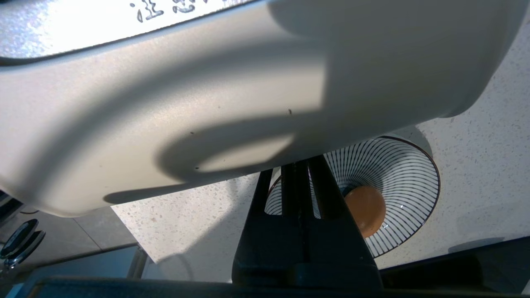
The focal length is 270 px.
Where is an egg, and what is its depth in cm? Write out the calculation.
Location: (365, 201)
Opposite edges: (357, 187), (378, 228)
Span in pixels = √((378 - 357)² + (228 - 187)²) = 46 px
True span ≈ 4.4 cm
Depth = focal length × true span / span in pixels = 270 × 4.4 / 46 = 25.8 cm
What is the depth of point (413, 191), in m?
0.269
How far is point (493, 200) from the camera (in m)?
0.315
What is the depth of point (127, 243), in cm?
147.5
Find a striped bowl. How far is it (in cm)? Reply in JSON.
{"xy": [385, 164], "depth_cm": 25.1}
